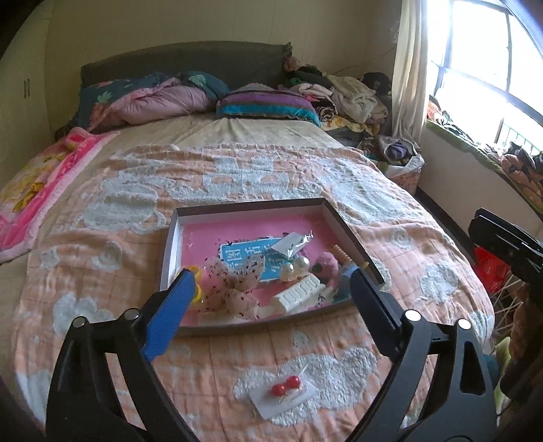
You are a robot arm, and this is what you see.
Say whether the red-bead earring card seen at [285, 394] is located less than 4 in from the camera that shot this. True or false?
False
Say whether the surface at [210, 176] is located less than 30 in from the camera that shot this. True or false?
True
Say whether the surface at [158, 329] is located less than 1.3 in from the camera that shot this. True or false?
False
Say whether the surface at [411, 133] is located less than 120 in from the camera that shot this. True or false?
True
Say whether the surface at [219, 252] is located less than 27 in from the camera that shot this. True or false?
True
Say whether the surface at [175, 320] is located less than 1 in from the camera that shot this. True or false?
False
